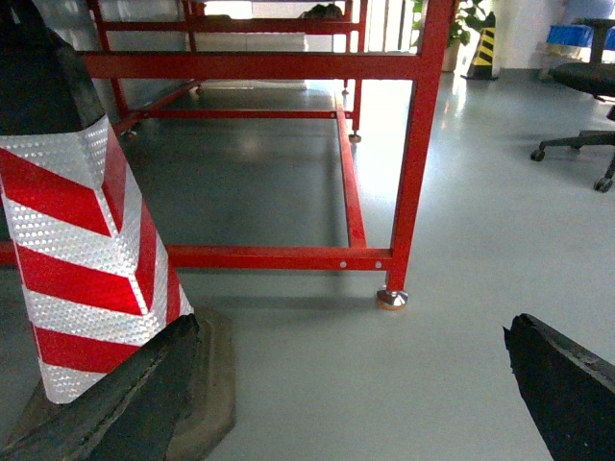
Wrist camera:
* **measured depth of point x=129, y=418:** 7 cm.
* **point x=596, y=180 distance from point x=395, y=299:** 134 cm.
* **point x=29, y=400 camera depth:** 70 cm.
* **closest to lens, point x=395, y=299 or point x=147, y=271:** Point x=147, y=271.
